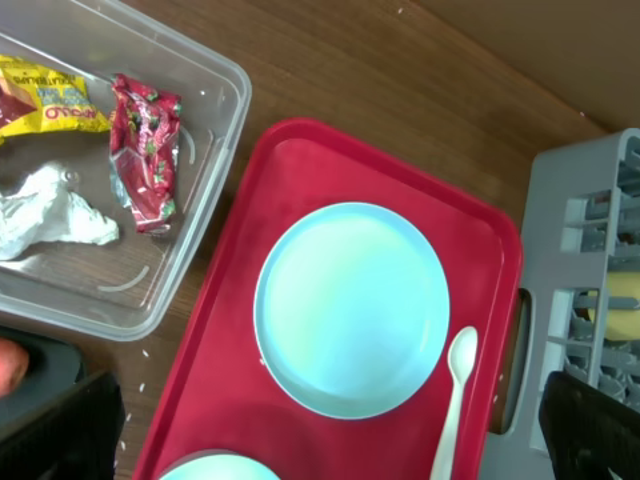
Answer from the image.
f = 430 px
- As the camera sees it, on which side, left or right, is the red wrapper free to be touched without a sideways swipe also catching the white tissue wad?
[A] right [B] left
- [A]
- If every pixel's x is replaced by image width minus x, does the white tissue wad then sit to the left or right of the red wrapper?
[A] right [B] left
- [A]
